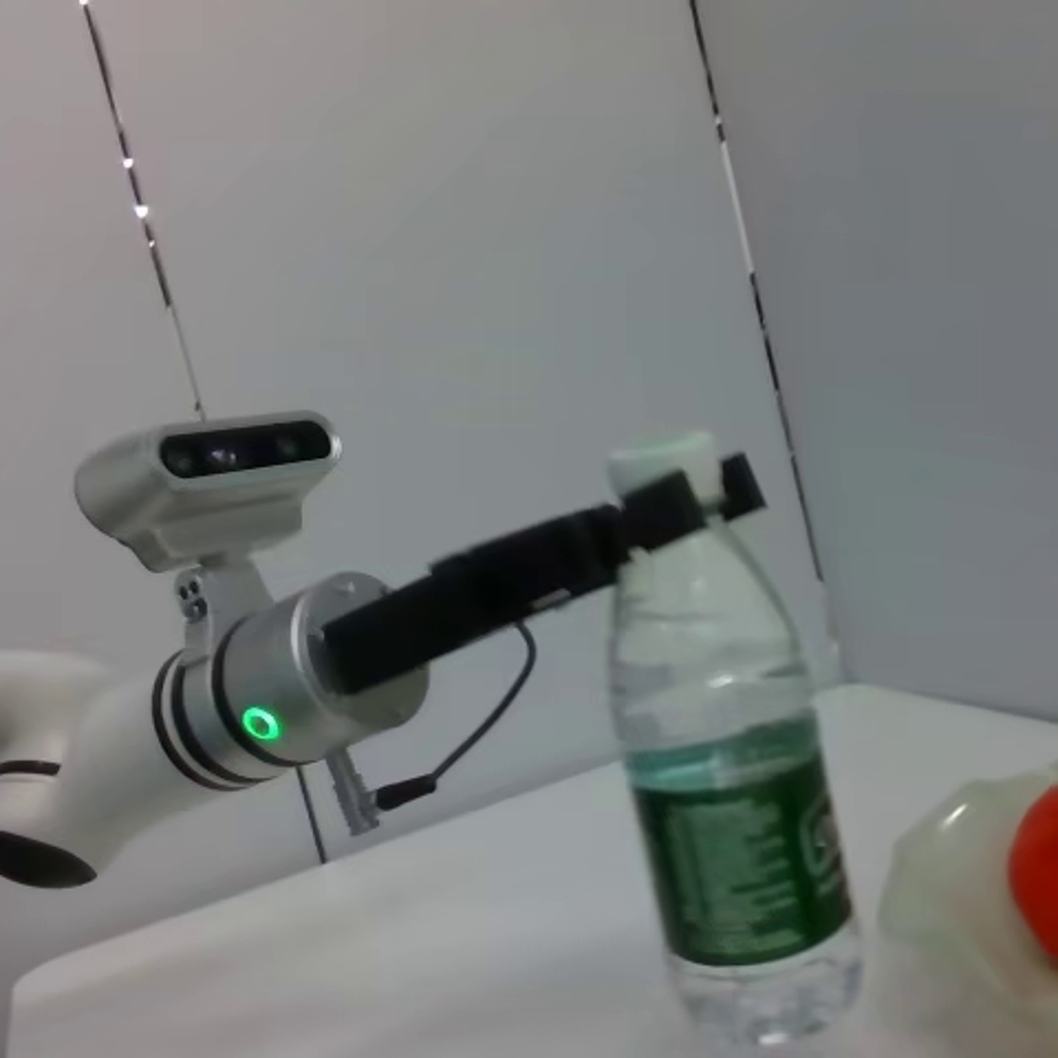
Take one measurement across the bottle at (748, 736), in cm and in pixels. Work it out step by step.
Physical size ≈ 6.2 cm
Endpoints: (626, 765), (815, 721)
Apparent size = sqrt((815 - 626)^2 + (765 - 721)^2) = 194 px
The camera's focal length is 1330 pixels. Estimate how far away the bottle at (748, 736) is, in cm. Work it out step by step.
Distance from the camera = focal length * physical size / apparent size = 1330 * 6.2 / 194 = 42.5 cm
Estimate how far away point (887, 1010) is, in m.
0.518
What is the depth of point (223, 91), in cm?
83.9
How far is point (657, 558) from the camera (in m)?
0.417
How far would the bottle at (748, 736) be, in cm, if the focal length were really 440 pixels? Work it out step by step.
Distance from the camera = focal length * physical size / apparent size = 440 * 6.2 / 194 = 14.1 cm
